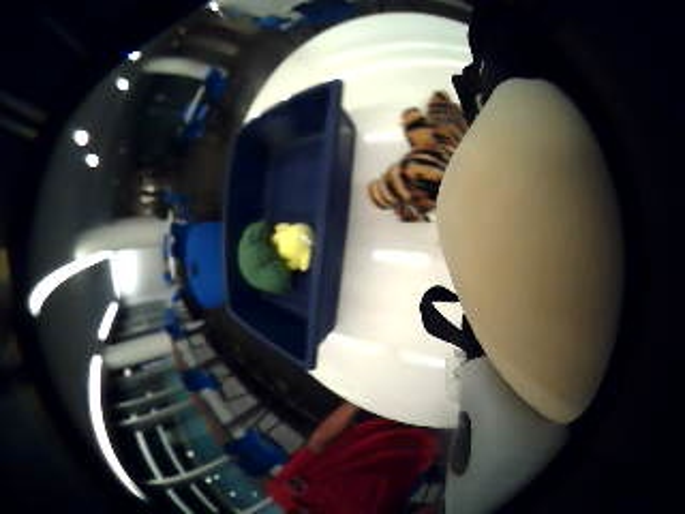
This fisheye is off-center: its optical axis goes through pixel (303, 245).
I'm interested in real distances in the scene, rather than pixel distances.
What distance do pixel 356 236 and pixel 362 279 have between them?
2.80 inches

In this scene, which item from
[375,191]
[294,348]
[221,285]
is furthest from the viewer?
[221,285]

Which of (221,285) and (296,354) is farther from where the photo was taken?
(221,285)

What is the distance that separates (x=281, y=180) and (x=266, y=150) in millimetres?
95

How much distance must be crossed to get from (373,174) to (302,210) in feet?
0.456

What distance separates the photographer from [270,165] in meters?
0.359

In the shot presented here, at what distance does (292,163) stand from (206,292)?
0.737m

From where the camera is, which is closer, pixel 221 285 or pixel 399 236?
pixel 399 236

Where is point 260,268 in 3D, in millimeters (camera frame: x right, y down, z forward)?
(-76, 39, 278)

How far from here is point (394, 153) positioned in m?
0.213

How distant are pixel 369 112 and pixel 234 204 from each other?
31.2 cm

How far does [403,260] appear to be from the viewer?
0.726 ft

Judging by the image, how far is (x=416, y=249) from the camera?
8.26 inches

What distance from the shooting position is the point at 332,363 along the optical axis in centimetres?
30.7

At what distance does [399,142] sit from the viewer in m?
0.206

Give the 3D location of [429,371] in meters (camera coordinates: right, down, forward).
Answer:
(0.207, 0.209, 0.188)

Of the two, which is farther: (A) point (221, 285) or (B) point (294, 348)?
(A) point (221, 285)

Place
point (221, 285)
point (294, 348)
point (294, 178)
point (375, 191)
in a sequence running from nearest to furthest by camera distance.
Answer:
point (375, 191), point (294, 348), point (294, 178), point (221, 285)

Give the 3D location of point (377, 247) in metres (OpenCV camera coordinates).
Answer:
(0.113, 0.002, 0.244)

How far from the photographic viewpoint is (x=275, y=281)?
275mm

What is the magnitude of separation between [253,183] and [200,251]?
2.084ft

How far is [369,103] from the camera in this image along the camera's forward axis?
224mm

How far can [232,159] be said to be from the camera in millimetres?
305
